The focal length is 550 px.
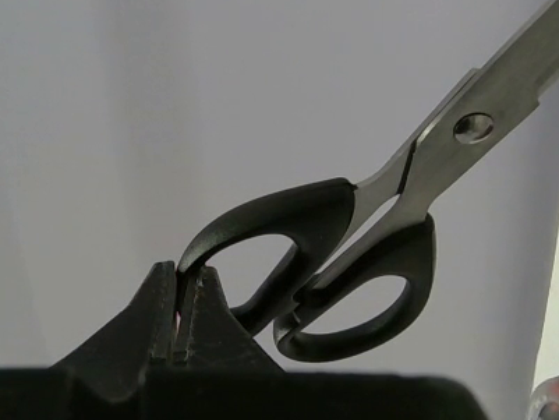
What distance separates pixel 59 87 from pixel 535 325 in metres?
0.495

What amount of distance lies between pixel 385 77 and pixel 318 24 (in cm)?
7.1

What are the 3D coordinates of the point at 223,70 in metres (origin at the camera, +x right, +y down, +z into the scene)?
(-0.048, -0.119, 0.467)

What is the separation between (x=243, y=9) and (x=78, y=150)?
19.4 cm

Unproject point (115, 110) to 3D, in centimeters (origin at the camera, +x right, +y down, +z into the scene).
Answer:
(-14.8, -8.9, 47.8)

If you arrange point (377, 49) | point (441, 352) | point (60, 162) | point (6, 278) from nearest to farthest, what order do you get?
point (377, 49) → point (60, 162) → point (6, 278) → point (441, 352)

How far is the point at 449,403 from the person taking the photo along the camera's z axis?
3.4cm

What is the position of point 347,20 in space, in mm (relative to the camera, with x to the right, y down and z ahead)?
(54, -154, 455)

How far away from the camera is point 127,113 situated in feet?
1.573

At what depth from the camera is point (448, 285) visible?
0.546 meters

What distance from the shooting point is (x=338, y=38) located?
0.460 m

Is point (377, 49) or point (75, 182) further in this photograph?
point (75, 182)

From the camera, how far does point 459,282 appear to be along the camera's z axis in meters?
0.545

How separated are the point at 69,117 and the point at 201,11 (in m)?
0.152

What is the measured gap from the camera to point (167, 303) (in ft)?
0.359

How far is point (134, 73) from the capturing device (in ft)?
1.530

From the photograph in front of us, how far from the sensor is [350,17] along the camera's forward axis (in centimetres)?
45.5

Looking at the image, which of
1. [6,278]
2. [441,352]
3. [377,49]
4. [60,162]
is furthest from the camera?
[441,352]

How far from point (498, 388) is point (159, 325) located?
574mm

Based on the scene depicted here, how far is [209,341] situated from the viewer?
90mm

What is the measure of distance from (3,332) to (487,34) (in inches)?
21.62

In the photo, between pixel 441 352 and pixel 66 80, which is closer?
pixel 66 80
